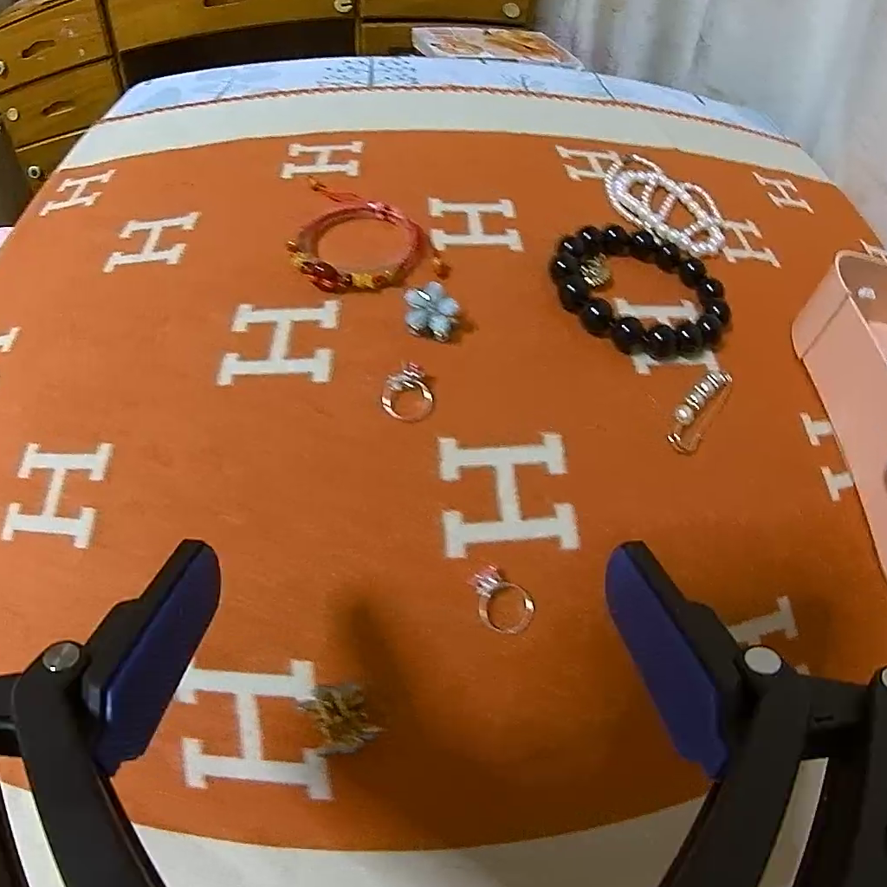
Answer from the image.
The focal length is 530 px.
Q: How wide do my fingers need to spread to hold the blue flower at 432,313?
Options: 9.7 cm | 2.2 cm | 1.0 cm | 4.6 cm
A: 2.2 cm
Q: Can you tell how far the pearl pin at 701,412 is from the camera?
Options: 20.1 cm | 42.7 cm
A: 20.1 cm
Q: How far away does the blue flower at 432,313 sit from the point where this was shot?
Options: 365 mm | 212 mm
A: 212 mm
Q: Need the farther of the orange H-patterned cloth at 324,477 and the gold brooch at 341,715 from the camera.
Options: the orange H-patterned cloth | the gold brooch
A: the orange H-patterned cloth
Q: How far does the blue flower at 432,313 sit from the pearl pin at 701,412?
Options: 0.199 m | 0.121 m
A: 0.121 m
